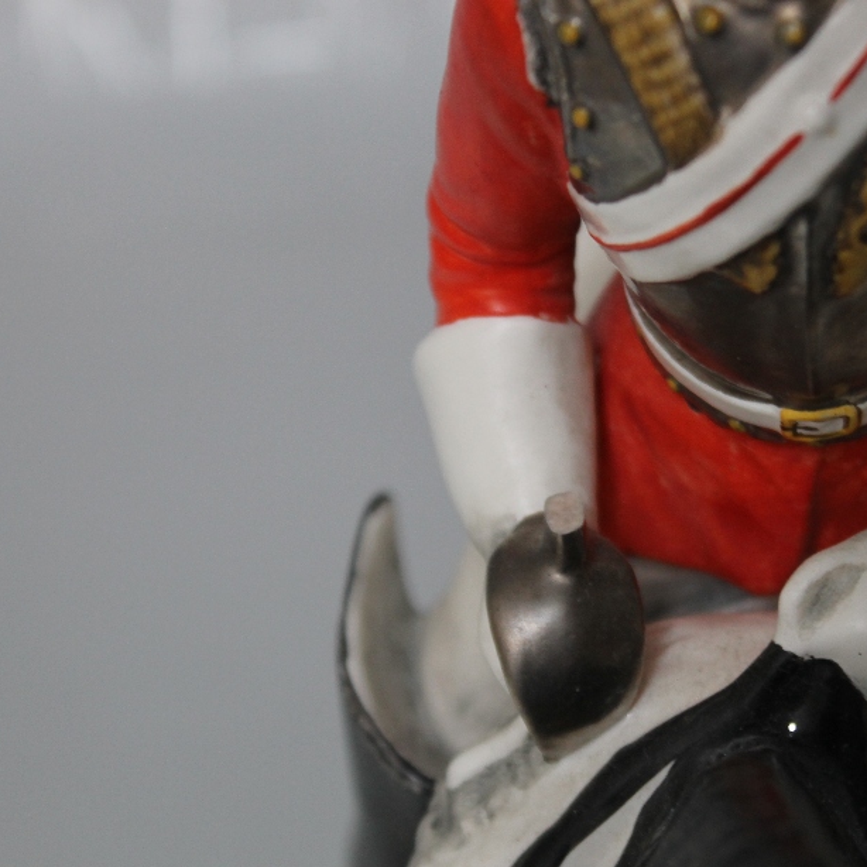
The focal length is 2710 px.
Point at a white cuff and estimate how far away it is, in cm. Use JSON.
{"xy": [509, 418], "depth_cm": 19.0}
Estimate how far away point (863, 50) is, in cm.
15.7
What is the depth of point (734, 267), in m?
0.167
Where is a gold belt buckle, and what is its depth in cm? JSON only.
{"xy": [819, 424], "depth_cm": 18.1}
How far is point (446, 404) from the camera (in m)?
0.194
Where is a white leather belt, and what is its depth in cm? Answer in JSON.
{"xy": [822, 418], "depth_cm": 18.1}
